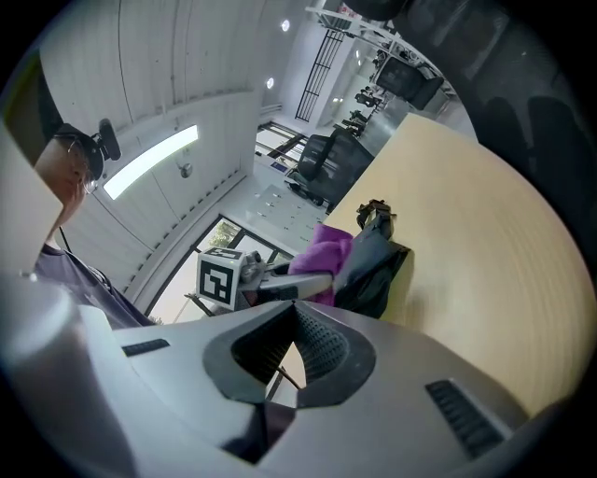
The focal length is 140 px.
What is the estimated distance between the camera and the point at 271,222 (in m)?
2.493

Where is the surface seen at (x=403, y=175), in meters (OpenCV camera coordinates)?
(0.318, -0.182, 0.343)

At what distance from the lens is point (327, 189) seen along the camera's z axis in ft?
3.432

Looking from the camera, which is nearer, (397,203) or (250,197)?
(397,203)

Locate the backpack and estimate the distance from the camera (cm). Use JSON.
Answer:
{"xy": [376, 272], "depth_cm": 22.0}

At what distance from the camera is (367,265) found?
22.5 cm

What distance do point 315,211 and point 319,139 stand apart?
2.077 meters

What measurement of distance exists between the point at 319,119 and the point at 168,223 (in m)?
6.101

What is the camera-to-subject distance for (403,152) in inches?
15.23

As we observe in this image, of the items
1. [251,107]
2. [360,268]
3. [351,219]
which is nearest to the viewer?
[360,268]

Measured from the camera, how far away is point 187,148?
5.384ft

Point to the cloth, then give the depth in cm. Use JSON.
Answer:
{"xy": [323, 254], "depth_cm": 19.0}

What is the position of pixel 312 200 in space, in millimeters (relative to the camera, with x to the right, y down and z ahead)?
(375, -897, 3465)

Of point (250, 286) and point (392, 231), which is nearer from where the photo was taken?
point (250, 286)

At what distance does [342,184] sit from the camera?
0.974 metres

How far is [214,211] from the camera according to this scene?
2872 millimetres

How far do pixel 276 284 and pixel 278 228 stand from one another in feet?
7.646

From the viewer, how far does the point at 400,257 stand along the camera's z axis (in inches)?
8.72

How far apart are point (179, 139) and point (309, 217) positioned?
7.816 feet
